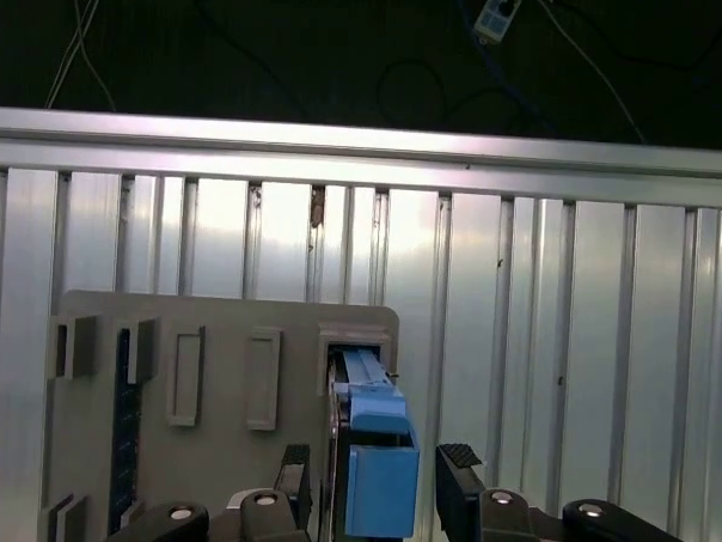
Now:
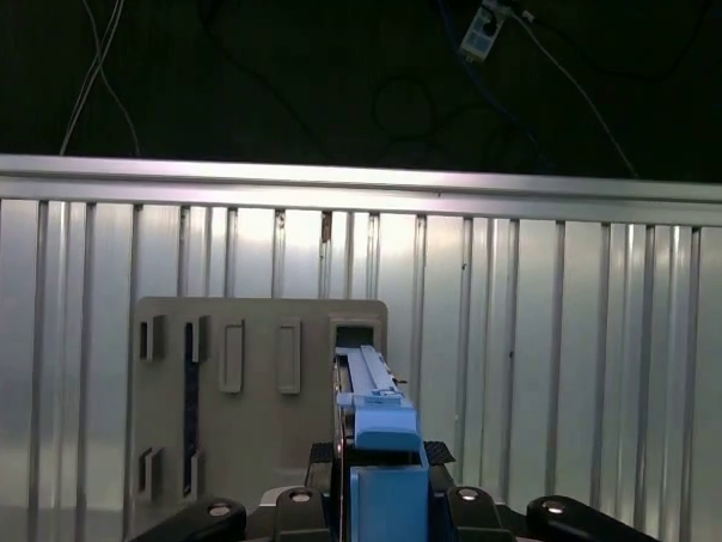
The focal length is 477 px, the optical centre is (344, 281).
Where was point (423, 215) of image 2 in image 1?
[448, 194]
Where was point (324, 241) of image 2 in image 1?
[314, 225]
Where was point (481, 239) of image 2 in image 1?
[524, 227]
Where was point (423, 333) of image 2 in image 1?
[445, 351]
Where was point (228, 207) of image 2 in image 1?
[186, 177]
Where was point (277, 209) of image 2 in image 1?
[252, 182]
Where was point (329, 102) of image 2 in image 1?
[330, 85]
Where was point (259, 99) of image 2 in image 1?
[254, 81]
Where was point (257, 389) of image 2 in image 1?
[219, 424]
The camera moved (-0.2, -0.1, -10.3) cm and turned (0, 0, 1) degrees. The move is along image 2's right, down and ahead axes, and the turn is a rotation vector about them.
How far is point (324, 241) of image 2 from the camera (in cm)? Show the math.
In image 1: (314, 225)
Lens distortion: small
Corrected for the turn = (314, 225) rotated by (0, 0, -1) degrees = (313, 226)
Parallax in y = 226 - 241 = -15 px
Pixels from centre = 226 - 281 = -55 px
Depth = (focal length · move down - pixels from centre · move ahead) / parallax = (477 · (-0.1) - (-55) · (-10.3)) / (-15) = (-47.7 - 566.5) / (-15) = -614.2 / (-15) = 40.9 cm
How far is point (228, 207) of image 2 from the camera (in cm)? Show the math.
In image 1: (186, 177)
Lens distortion: small
Corrected for the turn = (186, 177) rotated by (0, 0, -1) degrees = (184, 180)
Parallax in x = 184 - 228 = -44 px
Pixels from centre = 184 - 344 = -160 px
Depth = (focal length · move right - pixels from centre · move ahead) / parallax = (477 · (-0.2) - (-160) · (-10.3)) / (-44) = (-95.4 - 1648) / (-44) = -1743.4 / (-44) = 39.6 cm
